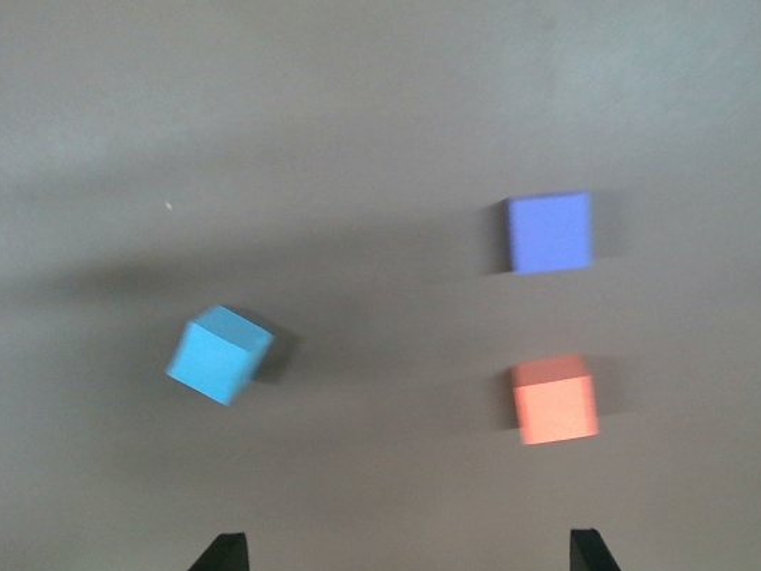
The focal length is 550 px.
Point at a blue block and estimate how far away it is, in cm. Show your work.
Pixel: (217, 355)
Edge pixels: (199, 391), (239, 315)
Size in pixels = sqrt((239 - 199)**2 + (391 - 315)**2) = 86 px
Physical size ~ 8.1 cm
Depth = focal length * physical size / size in pixels = 550 * 8.1 / 86 = 51.8 cm
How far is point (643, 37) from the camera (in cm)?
44.8
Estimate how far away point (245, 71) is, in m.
0.476
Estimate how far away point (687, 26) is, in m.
0.443
